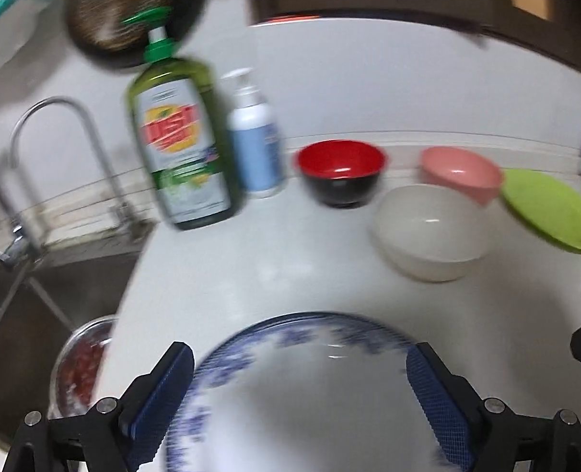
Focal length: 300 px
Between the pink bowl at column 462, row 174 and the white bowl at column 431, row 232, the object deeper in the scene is the pink bowl.
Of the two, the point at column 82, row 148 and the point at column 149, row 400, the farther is the point at column 82, row 148.
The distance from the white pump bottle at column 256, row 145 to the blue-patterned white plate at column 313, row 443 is 34 centimetres.
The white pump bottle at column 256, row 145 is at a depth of 37 centimetres.
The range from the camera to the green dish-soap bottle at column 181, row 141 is 31 centimetres.
